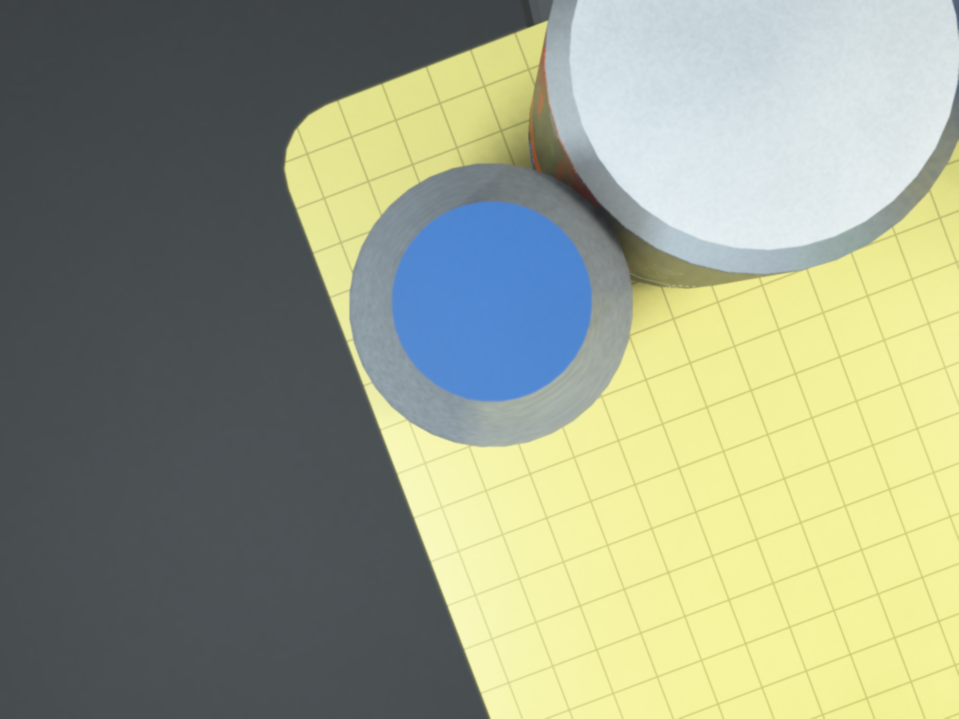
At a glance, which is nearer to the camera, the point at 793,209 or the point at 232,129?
the point at 793,209

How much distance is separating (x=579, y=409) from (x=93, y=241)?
98.0cm

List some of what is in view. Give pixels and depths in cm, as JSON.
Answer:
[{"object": "bottle", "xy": [491, 305], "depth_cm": 22.7}]

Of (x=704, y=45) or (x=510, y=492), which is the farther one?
(x=510, y=492)

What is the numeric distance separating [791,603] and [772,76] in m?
0.158

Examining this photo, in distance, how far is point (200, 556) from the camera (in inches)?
47.01

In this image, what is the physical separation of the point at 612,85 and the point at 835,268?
13.0 cm

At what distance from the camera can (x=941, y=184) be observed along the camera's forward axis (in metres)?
0.367

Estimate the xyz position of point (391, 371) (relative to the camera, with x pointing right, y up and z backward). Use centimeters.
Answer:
(-1.5, -0.2, -26.0)

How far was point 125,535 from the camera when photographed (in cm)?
119.4

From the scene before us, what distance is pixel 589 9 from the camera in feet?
0.844

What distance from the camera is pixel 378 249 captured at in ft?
0.859

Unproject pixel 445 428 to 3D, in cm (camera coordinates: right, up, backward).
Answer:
(-0.6, -1.2, -26.6)

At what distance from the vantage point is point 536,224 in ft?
0.745

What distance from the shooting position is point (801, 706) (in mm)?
370

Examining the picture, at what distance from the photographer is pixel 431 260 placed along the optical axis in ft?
0.746

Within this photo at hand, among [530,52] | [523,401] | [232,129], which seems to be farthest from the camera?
[232,129]

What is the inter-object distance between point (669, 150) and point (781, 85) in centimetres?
2.2
